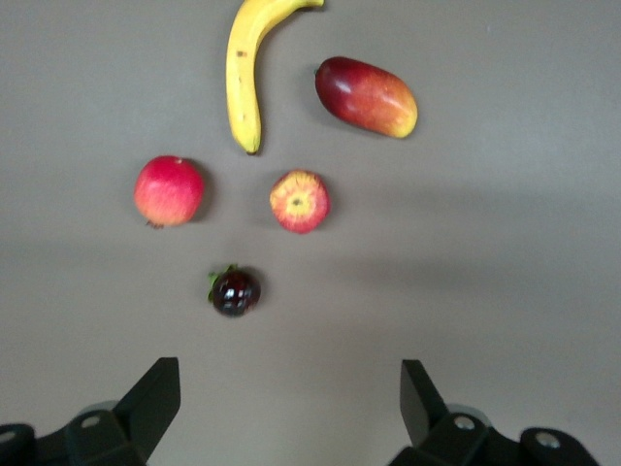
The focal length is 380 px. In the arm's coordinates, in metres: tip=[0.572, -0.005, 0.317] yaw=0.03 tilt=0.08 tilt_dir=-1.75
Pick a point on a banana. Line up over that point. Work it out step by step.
Banana: pixel (257, 16)
Going straight down, the gripper lands at: (309, 243)
Error right in the picture: about -0.047 m
Error up in the picture: about 0.255 m
Picture right, in the arm's axes = (cos(yaw), sin(yaw)) = (cos(0.03), sin(0.03)) = (1.000, 0.030)
Picture up, in the arm's axes = (-sin(yaw), cos(yaw)) = (-0.030, 1.000)
Move = error right * picture right + error up * picture up = -0.047 * (1.000, 0.030) + 0.255 * (-0.030, 1.000) = (-0.055, 0.254) m
Goal = tip + move = (0.572, -0.005) + (-0.055, 0.254) = (0.517, 0.249) m
Distance to move = sqrt((-0.055)^2 + 0.254^2) = 0.260 m
Lined up already (within 0.02 m)? 0.260 >= 0.02, so no
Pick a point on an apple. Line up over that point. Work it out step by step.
Apple: pixel (298, 196)
Going straight down, the gripper lands at: (309, 243)
Error right in the picture: about -0.009 m
Error up in the picture: about 0.064 m
Picture right, in the arm's axes = (cos(yaw), sin(yaw)) = (cos(0.03), sin(0.03)) = (1.000, 0.030)
Picture up, in the arm's axes = (-sin(yaw), cos(yaw)) = (-0.030, 1.000)
Move = error right * picture right + error up * picture up = -0.009 * (1.000, 0.030) + 0.064 * (-0.030, 1.000) = (-0.011, 0.064) m
Goal = tip + move = (0.572, -0.005) + (-0.011, 0.064) = (0.561, 0.059) m
Distance to move = sqrt((-0.011)^2 + 0.064^2) = 0.065 m
Lined up already (within 0.02 m)? 0.065 >= 0.02, so no
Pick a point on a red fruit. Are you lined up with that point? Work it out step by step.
Red fruit: pixel (169, 188)
Going straight down, the gripper lands at: (309, 243)
Error right in the picture: about -0.148 m
Error up in the picture: about 0.075 m
Picture right, in the arm's axes = (cos(yaw), sin(yaw)) = (cos(0.03), sin(0.03)) = (1.000, 0.030)
Picture up, in the arm's axes = (-sin(yaw), cos(yaw)) = (-0.030, 1.000)
Move = error right * picture right + error up * picture up = -0.148 * (1.000, 0.030) + 0.075 * (-0.030, 1.000) = (-0.150, 0.071) m
Goal = tip + move = (0.572, -0.005) + (-0.150, 0.071) = (0.422, 0.066) m
Distance to move = sqrt((-0.150)^2 + 0.071^2) = 0.166 m
Lined up (within 0.02 m)? 0.166 >= 0.02, so no
